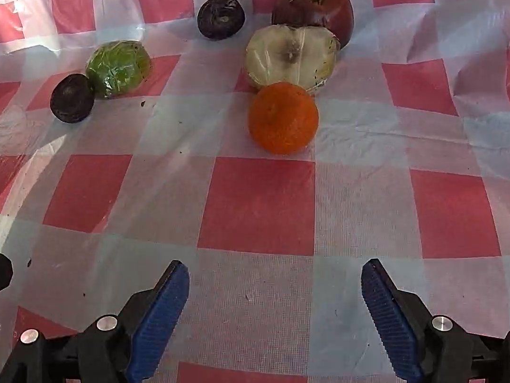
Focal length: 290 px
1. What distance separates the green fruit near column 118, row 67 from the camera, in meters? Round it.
approx. 0.19 m
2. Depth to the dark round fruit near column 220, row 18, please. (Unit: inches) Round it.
approx. 9 in
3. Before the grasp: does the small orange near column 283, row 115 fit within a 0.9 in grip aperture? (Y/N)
N
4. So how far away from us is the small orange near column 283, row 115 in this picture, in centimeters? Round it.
approx. 14 cm
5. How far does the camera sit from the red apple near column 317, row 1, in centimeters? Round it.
approx. 18 cm
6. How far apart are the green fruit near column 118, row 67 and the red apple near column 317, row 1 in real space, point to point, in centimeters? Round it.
approx. 16 cm
